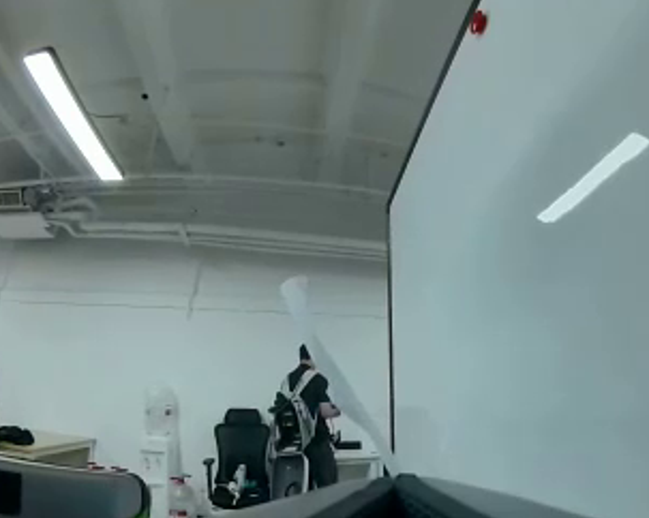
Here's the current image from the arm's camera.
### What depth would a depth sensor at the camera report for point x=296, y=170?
4.01 m

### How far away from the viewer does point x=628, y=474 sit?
0.09 m

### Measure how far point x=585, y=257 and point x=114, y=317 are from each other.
4.03 m

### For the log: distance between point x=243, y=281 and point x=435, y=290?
3.41 m

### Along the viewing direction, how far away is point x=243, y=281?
3.65 m

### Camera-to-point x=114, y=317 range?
3.31 m

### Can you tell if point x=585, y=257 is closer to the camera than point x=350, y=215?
yes

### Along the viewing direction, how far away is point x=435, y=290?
0.41 m

